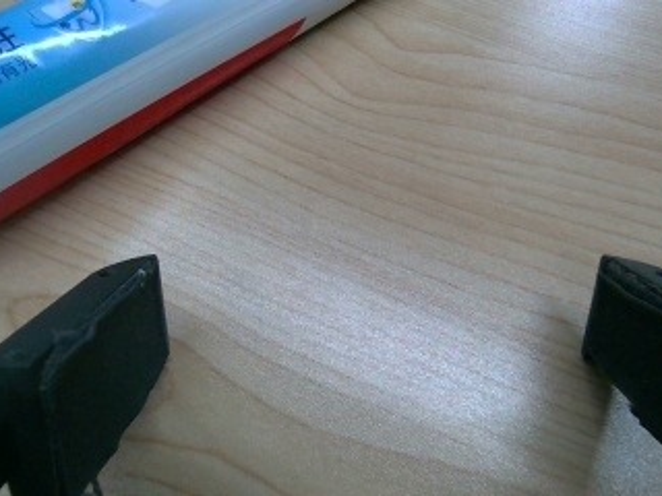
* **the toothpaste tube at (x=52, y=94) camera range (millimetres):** 99
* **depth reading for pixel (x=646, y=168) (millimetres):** 121
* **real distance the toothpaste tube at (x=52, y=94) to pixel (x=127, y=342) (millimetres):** 63
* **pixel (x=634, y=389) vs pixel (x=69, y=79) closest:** pixel (x=634, y=389)
